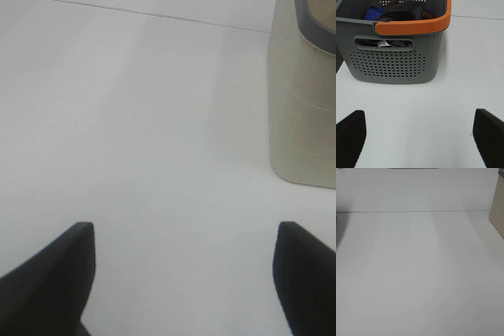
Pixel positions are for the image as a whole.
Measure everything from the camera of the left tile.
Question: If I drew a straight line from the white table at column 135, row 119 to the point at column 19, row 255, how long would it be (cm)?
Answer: Approximately 23.4 cm

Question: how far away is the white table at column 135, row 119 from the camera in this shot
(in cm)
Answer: Approximately 50.9 cm

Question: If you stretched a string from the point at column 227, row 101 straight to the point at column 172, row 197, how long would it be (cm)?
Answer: Approximately 19.9 cm

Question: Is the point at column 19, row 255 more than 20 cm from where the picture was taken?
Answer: Yes

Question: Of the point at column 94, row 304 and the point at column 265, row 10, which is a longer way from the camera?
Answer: The point at column 265, row 10

